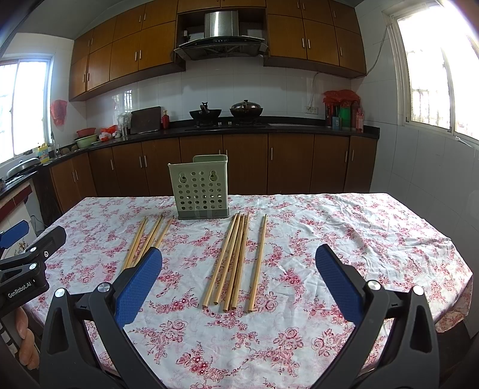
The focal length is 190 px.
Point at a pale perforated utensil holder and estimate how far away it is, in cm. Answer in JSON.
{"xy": [200, 182], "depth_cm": 40.0}
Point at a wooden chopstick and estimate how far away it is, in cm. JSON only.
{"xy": [205, 304], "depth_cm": 21.9}
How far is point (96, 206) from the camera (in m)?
0.49
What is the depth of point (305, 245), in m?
0.33
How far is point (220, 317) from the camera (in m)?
0.20
